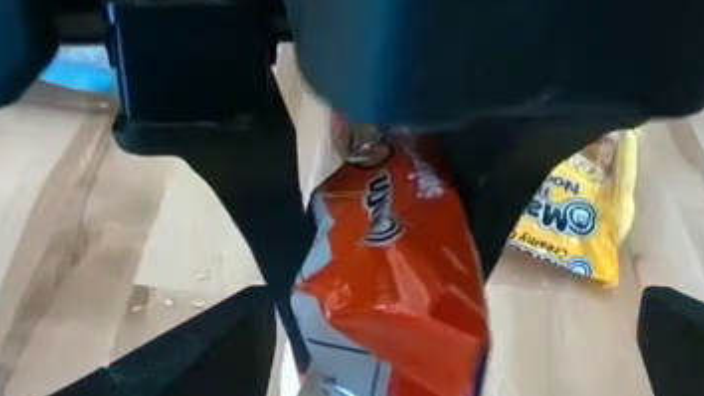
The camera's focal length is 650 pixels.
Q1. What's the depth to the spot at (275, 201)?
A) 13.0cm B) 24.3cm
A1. A)

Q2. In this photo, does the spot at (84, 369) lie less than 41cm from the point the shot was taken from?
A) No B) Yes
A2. B)

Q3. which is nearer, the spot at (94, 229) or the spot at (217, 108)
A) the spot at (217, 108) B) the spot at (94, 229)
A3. A)

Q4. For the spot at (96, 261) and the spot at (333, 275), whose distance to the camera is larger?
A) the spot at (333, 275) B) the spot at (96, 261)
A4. B)

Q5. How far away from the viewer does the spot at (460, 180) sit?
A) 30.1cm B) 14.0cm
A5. B)

